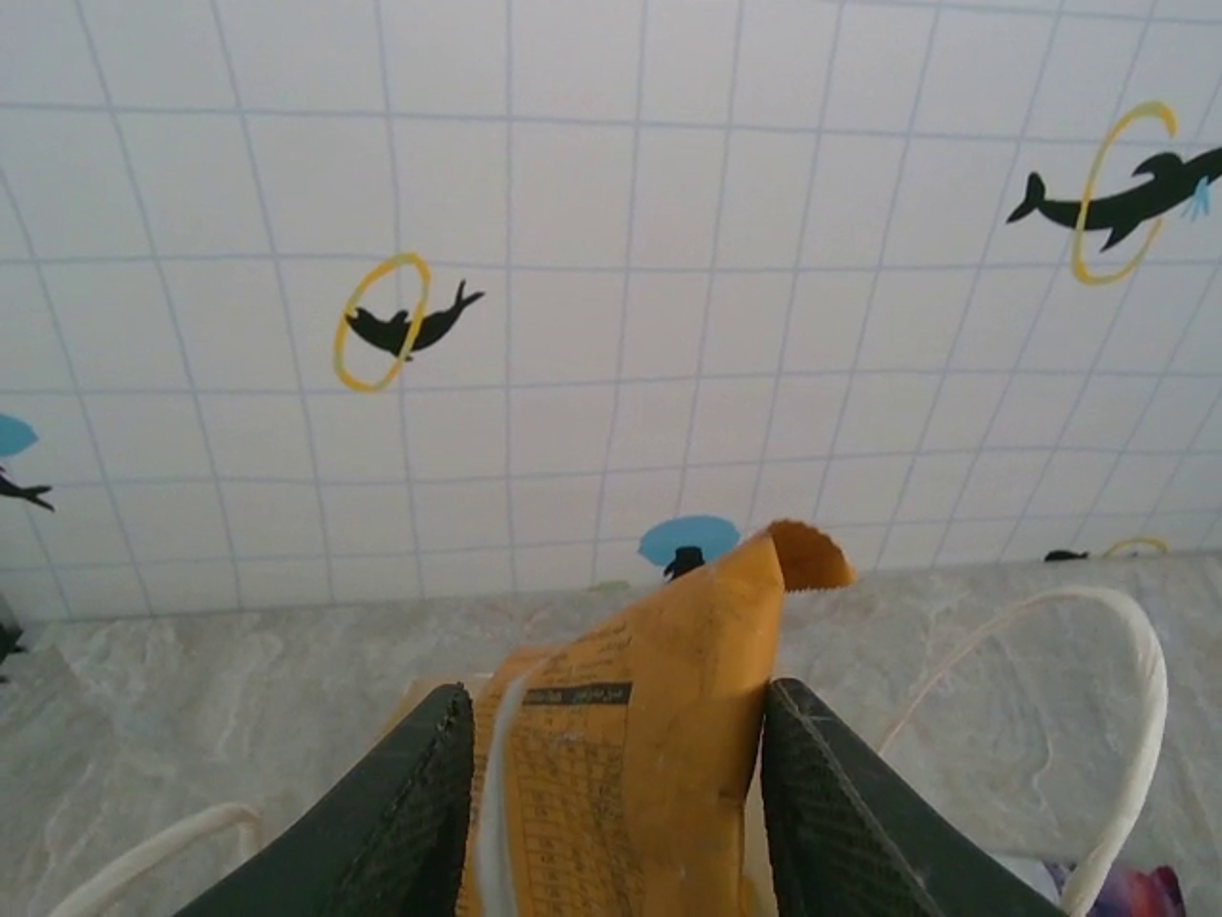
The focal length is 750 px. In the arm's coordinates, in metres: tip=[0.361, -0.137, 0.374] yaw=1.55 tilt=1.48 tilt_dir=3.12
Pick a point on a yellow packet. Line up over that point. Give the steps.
Yellow packet: at (617, 736)
Going straight down, the gripper lands at: (613, 782)
Gap right in the picture ≈ 0.000 m
Gap up in the picture ≈ 0.006 m
Picture right, in the arm's axes = (cos(yaw), sin(yaw)) = (cos(1.55), sin(1.55)) = (0.021, 1.000)
Picture up, in the arm's axes = (-sin(yaw), cos(yaw)) = (-1.000, 0.021)
Move = gap right × picture right + gap up × picture up = 0.000 × (0.021, 1.000) + 0.006 × (-1.000, 0.021) = (-0.006, 0.000) m
New position = tip + move = (0.361, -0.137) + (-0.006, 0.000) = (0.355, -0.137) m
Distance to move = √((-0.006)² + 0.000²) = 0.006 m
Lined up before moving (within 0.02 m)? 0.006 < 0.02, so yes
